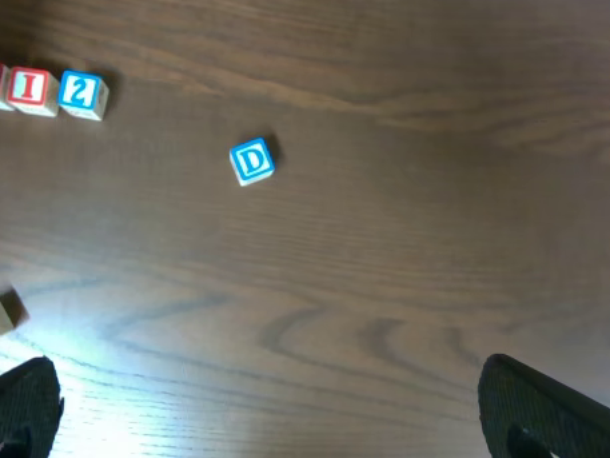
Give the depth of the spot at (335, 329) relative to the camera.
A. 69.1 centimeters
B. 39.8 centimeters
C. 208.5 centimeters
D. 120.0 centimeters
B
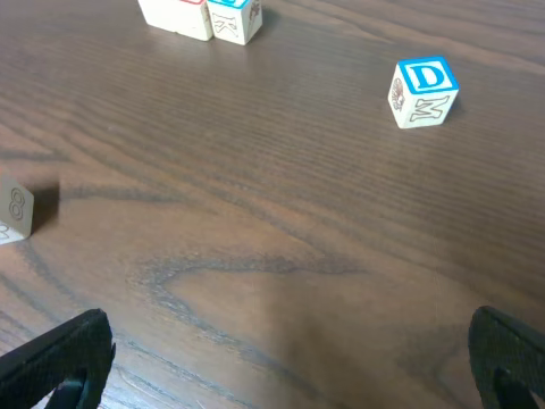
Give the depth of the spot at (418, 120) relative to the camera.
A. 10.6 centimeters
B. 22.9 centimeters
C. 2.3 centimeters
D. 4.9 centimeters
B
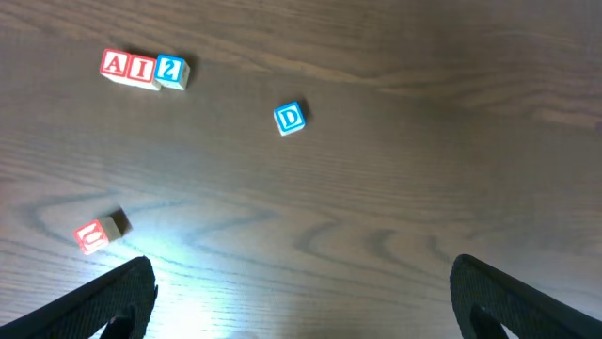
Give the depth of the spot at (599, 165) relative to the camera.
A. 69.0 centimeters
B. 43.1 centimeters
B
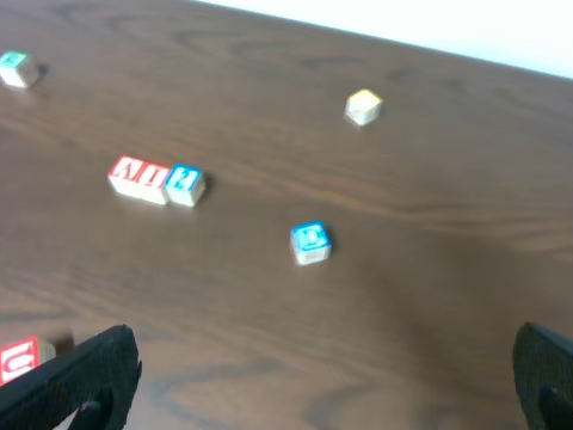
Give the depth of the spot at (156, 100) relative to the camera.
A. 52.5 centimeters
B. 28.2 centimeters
A
